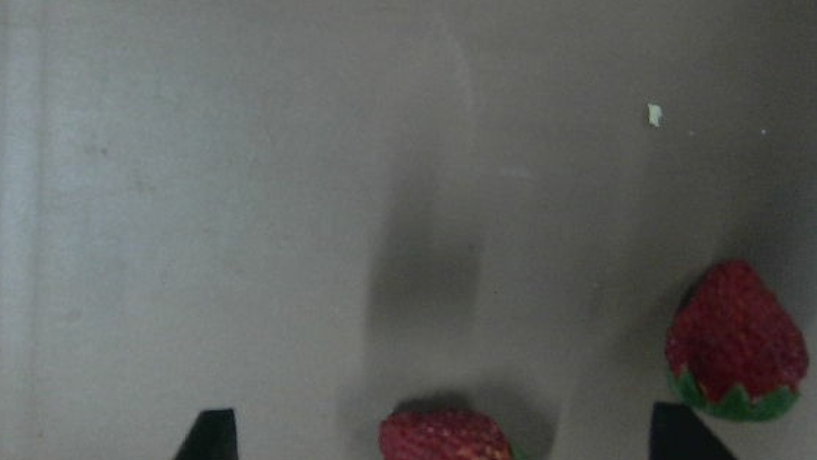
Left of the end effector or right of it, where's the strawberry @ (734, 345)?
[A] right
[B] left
[A] right

